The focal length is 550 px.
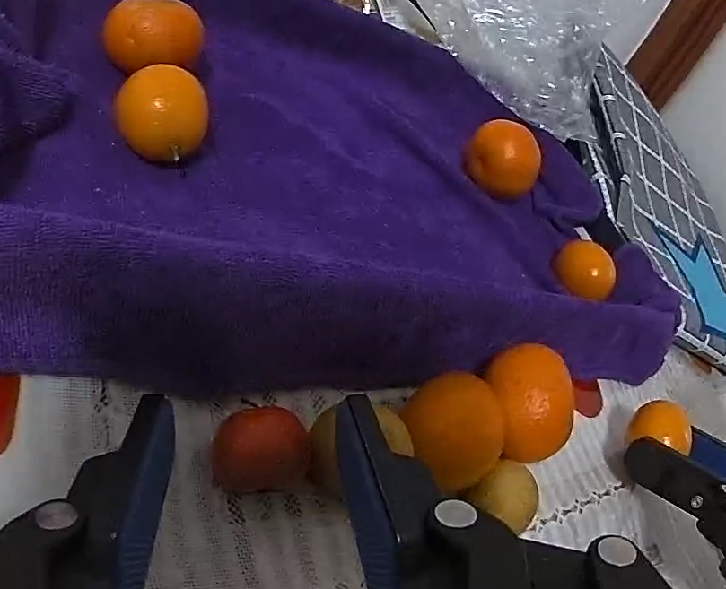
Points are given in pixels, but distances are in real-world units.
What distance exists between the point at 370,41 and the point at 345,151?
0.350 ft

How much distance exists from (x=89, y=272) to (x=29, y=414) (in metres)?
0.038

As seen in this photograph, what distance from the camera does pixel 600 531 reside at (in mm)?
191

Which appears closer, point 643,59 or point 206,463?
point 206,463

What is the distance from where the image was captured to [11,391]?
10.7cm

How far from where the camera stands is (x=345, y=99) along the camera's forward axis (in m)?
0.280

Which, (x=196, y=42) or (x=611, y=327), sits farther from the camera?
(x=611, y=327)

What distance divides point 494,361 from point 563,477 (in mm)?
64

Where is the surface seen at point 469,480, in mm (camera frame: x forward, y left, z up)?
(147, -31, -52)

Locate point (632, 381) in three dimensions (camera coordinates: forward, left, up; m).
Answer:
(0.270, -0.147, -0.047)

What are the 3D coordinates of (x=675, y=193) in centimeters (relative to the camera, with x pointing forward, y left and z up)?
(46.7, -30.7, 9.1)

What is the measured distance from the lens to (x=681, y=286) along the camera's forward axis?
14.52 inches

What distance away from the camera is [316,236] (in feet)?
0.636

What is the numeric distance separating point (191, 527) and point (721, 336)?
393mm

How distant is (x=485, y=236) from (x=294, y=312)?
155mm

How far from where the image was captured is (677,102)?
2.093 ft

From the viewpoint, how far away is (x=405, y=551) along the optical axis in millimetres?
75

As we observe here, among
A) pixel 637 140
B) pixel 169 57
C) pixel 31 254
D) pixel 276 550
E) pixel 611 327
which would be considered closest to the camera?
pixel 31 254

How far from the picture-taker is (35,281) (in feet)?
0.329

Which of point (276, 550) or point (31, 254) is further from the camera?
point (276, 550)

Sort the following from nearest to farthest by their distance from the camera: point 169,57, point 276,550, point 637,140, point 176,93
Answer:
point 276,550
point 176,93
point 169,57
point 637,140

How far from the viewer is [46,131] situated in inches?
5.96

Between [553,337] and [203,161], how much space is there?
14.7 centimetres
